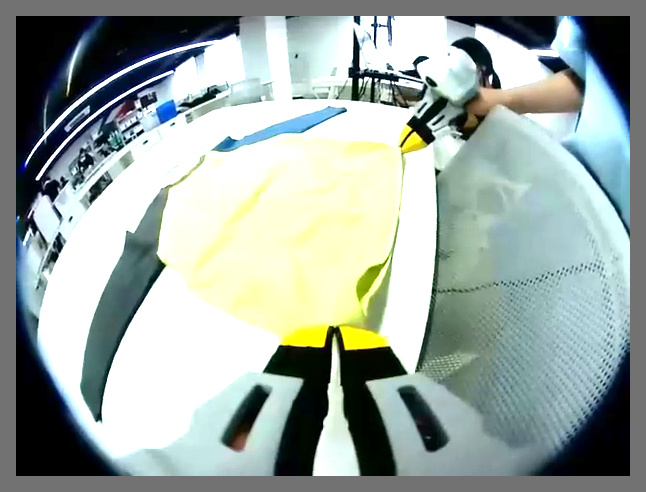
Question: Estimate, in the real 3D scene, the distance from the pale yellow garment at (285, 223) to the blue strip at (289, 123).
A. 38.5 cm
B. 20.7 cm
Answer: A. 38.5 cm

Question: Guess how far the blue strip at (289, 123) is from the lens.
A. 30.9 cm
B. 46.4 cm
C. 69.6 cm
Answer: B. 46.4 cm

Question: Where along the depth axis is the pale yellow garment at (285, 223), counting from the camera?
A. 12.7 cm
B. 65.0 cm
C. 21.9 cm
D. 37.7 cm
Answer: C. 21.9 cm

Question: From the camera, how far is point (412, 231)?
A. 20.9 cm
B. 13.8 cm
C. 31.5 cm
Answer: A. 20.9 cm

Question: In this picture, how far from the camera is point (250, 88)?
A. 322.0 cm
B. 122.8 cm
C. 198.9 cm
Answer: C. 198.9 cm

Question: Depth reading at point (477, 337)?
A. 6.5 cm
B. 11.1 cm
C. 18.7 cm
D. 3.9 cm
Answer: B. 11.1 cm

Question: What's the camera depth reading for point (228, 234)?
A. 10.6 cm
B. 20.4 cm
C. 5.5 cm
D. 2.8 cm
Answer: B. 20.4 cm

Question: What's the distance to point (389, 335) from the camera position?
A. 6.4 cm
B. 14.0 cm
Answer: B. 14.0 cm

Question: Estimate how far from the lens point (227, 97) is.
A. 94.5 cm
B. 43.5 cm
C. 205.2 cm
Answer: C. 205.2 cm

